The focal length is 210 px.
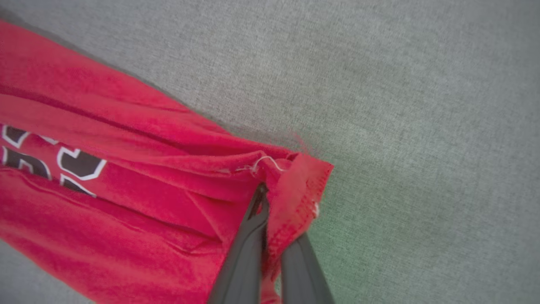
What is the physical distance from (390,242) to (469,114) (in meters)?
0.101

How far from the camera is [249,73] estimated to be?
133mm

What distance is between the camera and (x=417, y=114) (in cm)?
13.3

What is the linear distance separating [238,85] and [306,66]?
4.5 cm

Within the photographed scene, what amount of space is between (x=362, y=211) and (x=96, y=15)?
0.221 meters

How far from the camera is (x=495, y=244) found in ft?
0.417

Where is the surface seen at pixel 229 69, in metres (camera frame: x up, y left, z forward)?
(0.053, 0.025, 0.133)

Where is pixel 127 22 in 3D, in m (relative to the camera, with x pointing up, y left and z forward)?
(0.088, 0.096, 0.136)

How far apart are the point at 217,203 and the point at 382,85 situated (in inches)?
5.01

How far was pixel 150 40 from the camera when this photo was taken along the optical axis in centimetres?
13.5

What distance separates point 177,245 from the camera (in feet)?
0.396

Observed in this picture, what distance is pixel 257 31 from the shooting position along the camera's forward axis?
0.444 feet

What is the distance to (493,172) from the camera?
0.131 meters

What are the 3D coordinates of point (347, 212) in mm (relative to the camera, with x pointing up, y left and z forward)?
(-37, -49, 128)

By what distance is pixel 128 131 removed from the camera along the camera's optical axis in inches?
4.90

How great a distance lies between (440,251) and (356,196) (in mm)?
64

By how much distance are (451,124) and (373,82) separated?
59 millimetres

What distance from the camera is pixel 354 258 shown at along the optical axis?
12.7 cm
